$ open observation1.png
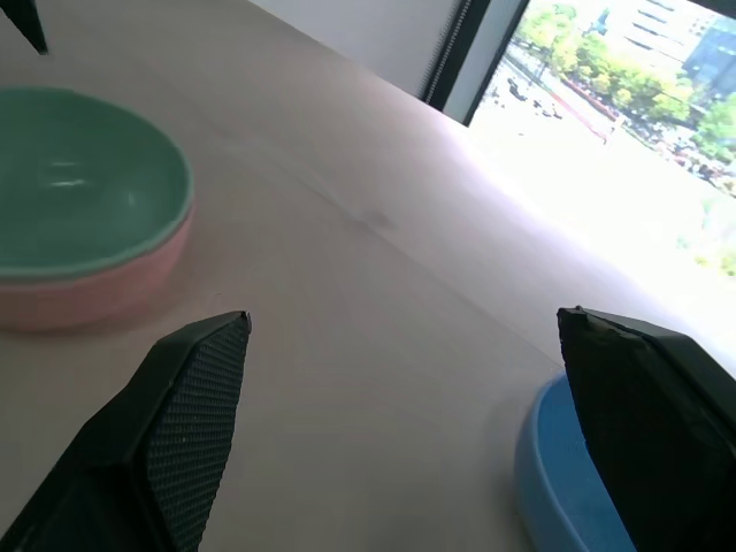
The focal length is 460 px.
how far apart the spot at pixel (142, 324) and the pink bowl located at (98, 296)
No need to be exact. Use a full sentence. Measured point to point, the spot at pixel (142, 324) and the pink bowl located at (98, 296) are 0.03m apart.
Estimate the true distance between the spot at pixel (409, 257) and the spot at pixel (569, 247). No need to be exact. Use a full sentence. The Euclidean distance from the spot at pixel (409, 257) to the spot at pixel (569, 247) measures 0.21m.
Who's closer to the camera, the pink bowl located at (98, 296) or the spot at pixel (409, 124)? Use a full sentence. The nearer to the camera, of the pink bowl located at (98, 296) and the spot at pixel (409, 124), is the pink bowl located at (98, 296).
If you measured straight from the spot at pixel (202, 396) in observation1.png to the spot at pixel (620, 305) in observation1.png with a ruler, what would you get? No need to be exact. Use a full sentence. distance from the spot at pixel (202, 396) in observation1.png to the spot at pixel (620, 305) in observation1.png is roughly 0.45m
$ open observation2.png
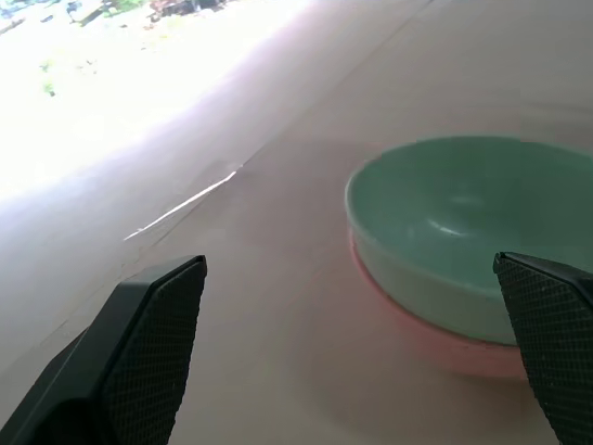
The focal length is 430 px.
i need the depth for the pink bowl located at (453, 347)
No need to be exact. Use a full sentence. The range from the camera to the pink bowl located at (453, 347) is 0.16m.
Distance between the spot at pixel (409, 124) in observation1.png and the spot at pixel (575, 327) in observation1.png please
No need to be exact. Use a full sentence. The estimated distance from the spot at pixel (575, 327) in observation1.png to the spot at pixel (409, 124) in observation1.png is 0.56m.
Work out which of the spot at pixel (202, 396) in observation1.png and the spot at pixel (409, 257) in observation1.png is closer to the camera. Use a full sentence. Of the two, the spot at pixel (202, 396) in observation1.png and the spot at pixel (409, 257) in observation1.png, the one nearest the camera is the spot at pixel (202, 396) in observation1.png.
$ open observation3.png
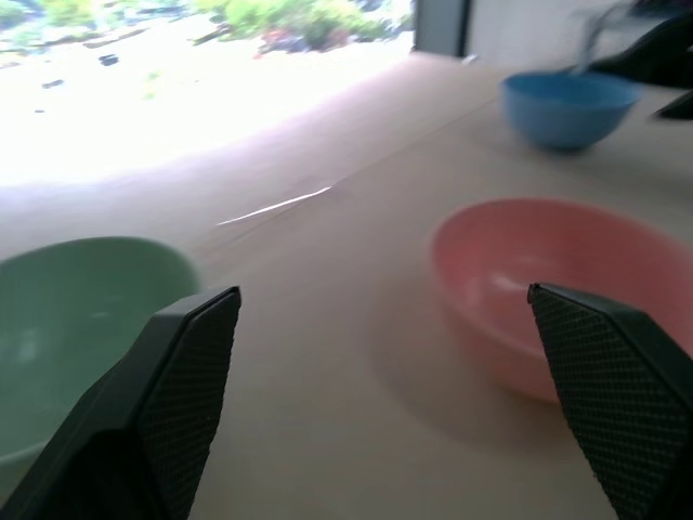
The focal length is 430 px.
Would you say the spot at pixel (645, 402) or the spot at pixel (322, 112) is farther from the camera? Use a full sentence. Ranking the spot at pixel (645, 402) and the spot at pixel (322, 112) by depth, the farther comes out as the spot at pixel (322, 112).
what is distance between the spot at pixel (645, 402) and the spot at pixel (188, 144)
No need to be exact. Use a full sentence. From the spot at pixel (645, 402) to the spot at pixel (188, 144) it is 0.51m.
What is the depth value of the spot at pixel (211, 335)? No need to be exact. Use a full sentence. In this image, the depth of the spot at pixel (211, 335) is roughly 0.08m.
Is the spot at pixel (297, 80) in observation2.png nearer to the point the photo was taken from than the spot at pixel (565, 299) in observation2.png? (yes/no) no
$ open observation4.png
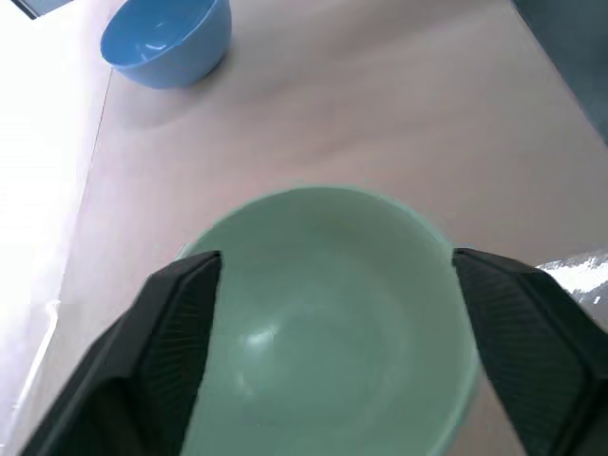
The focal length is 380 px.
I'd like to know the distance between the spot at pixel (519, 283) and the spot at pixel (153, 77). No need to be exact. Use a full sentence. Measured in 3D, the distance from the spot at pixel (519, 283) to the spot at pixel (153, 77) is 0.36m.
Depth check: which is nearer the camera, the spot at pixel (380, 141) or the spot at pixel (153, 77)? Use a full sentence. From the camera's viewpoint, the closer of the spot at pixel (380, 141) and the spot at pixel (153, 77) is the spot at pixel (380, 141).
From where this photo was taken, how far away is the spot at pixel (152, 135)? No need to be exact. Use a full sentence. The distance between the lens and the spot at pixel (152, 135) is 0.35m.
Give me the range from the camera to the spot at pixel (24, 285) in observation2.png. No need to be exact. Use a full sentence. The estimated depth of the spot at pixel (24, 285) in observation2.png from the camera is 0.31m.
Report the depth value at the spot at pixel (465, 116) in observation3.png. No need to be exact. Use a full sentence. From where the picture was taken, the spot at pixel (465, 116) in observation3.png is about 0.51m away.
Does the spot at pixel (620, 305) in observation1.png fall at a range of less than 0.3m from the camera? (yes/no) no
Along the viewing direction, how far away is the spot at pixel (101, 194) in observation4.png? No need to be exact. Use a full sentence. The spot at pixel (101, 194) in observation4.png has a depth from the camera of 0.34m.
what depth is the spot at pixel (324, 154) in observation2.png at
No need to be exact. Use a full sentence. The spot at pixel (324, 154) in observation2.png appears at a camera distance of 0.35m.
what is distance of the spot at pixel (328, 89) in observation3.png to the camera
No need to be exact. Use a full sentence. The spot at pixel (328, 89) in observation3.png sits 0.62m from the camera.
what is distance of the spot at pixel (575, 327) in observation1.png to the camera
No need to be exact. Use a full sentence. The range from the camera to the spot at pixel (575, 327) in observation1.png is 0.09m.
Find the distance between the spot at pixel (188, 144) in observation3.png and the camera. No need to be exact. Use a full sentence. In camera coordinates, the spot at pixel (188, 144) in observation3.png has a depth of 0.49m.
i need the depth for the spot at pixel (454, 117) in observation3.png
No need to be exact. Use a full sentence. Along the camera's viewing axis, the spot at pixel (454, 117) in observation3.png is 0.51m out.
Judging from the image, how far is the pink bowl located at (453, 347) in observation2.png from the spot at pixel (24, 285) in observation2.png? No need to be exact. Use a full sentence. As the crow flies, the pink bowl located at (453, 347) in observation2.png to the spot at pixel (24, 285) in observation2.png is 0.29m.
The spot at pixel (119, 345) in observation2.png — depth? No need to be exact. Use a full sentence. The camera depth at the spot at pixel (119, 345) in observation2.png is 0.06m.
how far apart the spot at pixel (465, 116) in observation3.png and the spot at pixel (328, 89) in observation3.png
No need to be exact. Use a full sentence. The distance separating the spot at pixel (465, 116) in observation3.png and the spot at pixel (328, 89) in observation3.png is roughly 0.21m.
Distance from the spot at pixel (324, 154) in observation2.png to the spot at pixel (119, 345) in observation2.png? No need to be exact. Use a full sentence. The distance separating the spot at pixel (119, 345) in observation2.png and the spot at pixel (324, 154) in observation2.png is roughly 0.30m.
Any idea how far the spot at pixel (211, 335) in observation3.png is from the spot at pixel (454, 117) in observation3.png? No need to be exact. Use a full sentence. The straight-line distance between the spot at pixel (211, 335) in observation3.png and the spot at pixel (454, 117) in observation3.png is 0.49m.
